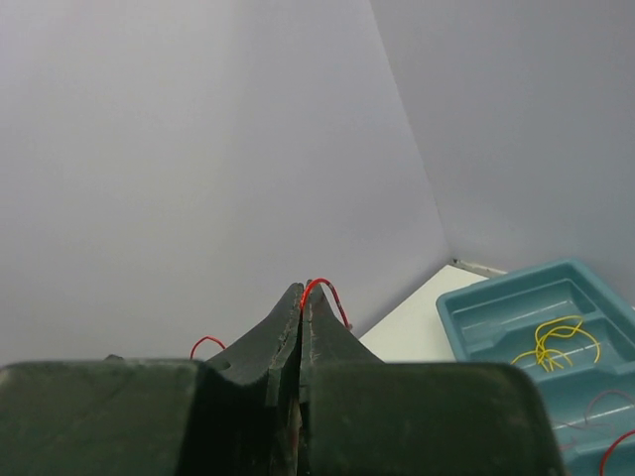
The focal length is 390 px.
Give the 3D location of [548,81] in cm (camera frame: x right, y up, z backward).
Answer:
(37.9, 26.4, -64.2)

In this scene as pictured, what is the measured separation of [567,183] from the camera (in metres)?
0.720

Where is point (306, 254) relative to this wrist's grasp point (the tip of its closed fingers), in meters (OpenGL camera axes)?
(-0.025, -0.011, -0.728)

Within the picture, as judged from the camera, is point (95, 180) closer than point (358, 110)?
Yes

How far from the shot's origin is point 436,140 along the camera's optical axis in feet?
3.018

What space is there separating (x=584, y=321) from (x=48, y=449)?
33.44 inches

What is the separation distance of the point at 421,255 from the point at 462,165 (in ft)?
0.906

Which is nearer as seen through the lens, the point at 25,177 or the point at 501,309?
the point at 25,177

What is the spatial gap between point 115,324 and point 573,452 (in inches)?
29.29

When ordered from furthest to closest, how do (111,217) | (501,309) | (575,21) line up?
(501,309) > (111,217) > (575,21)

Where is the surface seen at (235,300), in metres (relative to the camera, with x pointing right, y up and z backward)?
(-0.174, -0.125, -0.815)

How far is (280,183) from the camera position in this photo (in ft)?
2.648

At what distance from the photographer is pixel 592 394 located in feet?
2.019

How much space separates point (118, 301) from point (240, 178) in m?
0.317

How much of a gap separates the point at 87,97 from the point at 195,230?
0.277m

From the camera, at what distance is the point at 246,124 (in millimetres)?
743

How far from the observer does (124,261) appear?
2.248ft

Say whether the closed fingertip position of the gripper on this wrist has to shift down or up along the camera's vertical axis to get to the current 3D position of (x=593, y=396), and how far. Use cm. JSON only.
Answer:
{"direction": "down", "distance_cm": 22.8}

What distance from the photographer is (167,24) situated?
639mm

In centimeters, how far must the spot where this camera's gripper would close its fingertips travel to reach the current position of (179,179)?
62.0

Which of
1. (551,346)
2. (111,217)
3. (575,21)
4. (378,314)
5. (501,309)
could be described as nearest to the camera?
(575,21)

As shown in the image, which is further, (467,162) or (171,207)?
(467,162)

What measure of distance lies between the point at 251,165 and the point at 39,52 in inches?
14.40

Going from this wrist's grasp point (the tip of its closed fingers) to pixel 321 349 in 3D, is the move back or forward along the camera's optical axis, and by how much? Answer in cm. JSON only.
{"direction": "back", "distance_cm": 6.6}

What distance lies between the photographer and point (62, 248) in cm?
63.1

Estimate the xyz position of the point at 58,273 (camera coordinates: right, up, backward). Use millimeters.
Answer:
(-429, -53, -636)

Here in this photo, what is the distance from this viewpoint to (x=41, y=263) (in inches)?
24.45
